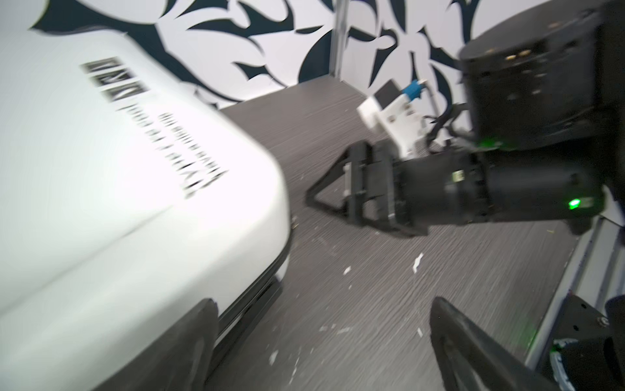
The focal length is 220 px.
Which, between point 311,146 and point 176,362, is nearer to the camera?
point 176,362

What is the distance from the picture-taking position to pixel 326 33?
689 millimetres

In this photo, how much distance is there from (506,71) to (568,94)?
31mm

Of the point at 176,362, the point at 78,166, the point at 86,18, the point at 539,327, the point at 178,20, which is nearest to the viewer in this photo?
the point at 176,362

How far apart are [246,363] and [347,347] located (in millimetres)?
120

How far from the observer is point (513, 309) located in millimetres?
306

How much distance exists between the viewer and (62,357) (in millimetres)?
94

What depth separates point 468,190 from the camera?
0.511 feet

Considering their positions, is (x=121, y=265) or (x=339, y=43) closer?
(x=121, y=265)

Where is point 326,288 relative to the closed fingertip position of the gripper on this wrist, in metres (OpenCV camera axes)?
(0.011, 0.082, 0.216)

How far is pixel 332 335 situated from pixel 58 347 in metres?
0.248

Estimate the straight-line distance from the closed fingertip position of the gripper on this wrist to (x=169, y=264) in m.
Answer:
0.084

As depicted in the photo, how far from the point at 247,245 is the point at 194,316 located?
0.070 metres

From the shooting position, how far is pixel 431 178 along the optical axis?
0.169 meters

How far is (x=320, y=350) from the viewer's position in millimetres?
265

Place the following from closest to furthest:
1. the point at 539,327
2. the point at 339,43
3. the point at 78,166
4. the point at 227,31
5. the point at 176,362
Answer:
the point at 176,362, the point at 78,166, the point at 539,327, the point at 227,31, the point at 339,43

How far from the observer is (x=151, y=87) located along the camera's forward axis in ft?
0.644

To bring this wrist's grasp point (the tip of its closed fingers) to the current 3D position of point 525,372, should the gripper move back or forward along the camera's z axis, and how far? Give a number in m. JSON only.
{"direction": "back", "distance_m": 0.035}

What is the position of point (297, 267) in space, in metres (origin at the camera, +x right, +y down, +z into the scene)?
(-0.033, 0.111, 0.326)

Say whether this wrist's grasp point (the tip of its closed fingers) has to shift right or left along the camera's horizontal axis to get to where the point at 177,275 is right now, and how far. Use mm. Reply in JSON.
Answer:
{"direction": "left", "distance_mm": 77}

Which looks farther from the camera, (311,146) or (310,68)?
(310,68)

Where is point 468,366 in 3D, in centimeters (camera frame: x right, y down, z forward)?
(4.9, 5.5, 7.1)

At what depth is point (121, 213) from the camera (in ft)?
0.401

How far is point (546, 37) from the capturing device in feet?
0.323

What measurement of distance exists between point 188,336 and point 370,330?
0.263 metres

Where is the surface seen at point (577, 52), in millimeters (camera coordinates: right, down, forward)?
(117, -57, 99)

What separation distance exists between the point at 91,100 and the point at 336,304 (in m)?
0.322
